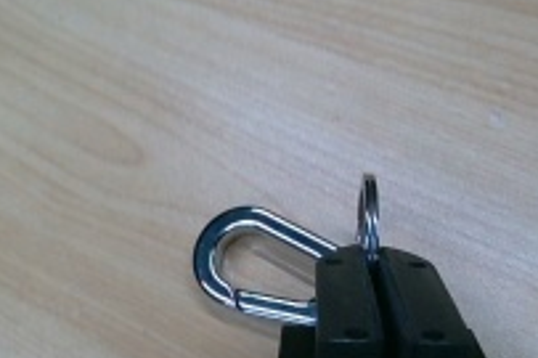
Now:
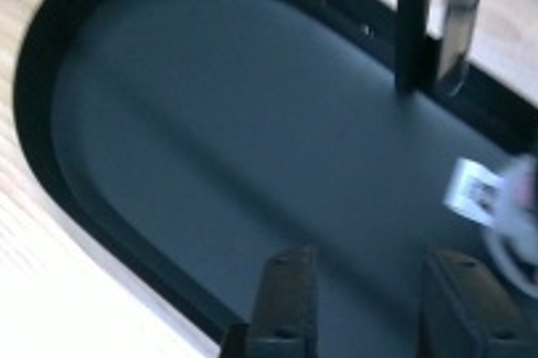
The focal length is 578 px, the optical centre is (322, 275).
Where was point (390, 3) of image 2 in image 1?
out of view
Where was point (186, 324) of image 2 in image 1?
out of view
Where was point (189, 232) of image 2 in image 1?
out of view
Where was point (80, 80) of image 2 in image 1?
out of view
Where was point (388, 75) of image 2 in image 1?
out of view
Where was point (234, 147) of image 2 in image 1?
out of view
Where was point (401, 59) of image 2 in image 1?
out of view
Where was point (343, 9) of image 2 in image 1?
out of view
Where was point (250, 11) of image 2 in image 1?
out of view
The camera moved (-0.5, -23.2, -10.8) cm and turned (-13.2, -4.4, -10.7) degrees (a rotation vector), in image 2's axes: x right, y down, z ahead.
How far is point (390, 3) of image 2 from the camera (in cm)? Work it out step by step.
Match in image 1: out of view, so can't triangulate
Depth ≈ 26.5 cm
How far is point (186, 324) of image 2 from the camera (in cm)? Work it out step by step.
Match in image 1: out of view, so can't triangulate
Depth ≈ 26.4 cm
